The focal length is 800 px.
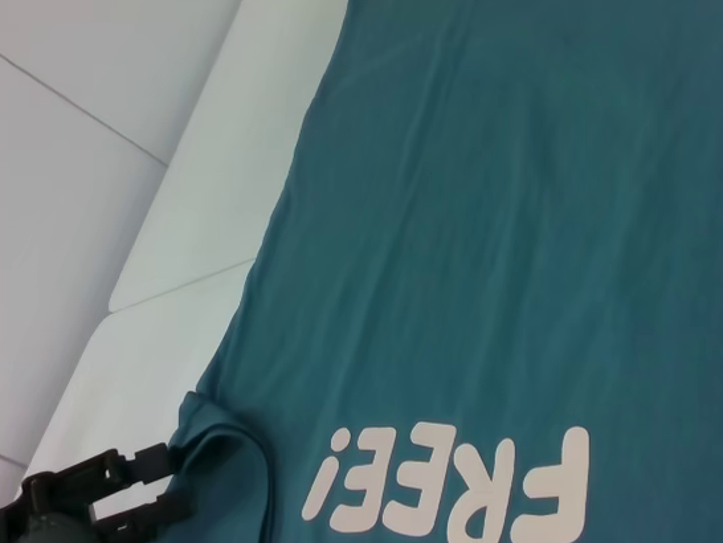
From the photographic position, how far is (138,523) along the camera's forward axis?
504mm

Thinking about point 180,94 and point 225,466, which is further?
point 180,94

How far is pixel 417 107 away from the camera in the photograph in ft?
1.875

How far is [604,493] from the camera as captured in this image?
1.014ft

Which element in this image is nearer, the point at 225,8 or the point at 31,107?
the point at 31,107

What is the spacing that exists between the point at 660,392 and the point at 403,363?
15.9 centimetres

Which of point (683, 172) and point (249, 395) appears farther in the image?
point (249, 395)

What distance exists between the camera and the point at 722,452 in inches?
11.07

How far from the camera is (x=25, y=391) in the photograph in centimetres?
89.1

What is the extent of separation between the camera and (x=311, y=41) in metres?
0.831

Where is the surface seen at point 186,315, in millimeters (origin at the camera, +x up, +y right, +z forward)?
(-40, -158, 725)

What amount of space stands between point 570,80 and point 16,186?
2.217 feet

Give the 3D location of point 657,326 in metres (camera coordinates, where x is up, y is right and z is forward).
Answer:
(-0.022, 0.120, 0.327)

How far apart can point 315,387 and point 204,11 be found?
75.0 cm

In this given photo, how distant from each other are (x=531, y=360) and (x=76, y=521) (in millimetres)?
288

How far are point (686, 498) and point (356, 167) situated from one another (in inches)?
14.54

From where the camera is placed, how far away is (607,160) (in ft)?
1.309

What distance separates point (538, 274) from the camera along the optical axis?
1.296ft

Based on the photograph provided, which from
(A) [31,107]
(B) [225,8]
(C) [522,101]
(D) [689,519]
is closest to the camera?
(D) [689,519]

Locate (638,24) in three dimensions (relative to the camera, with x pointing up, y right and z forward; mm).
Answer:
(133, 149, 433)

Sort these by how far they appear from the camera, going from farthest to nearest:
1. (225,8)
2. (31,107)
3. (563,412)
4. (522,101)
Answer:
(225,8) → (31,107) → (522,101) → (563,412)

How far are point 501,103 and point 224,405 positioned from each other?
0.915 ft

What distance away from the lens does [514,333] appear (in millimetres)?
387
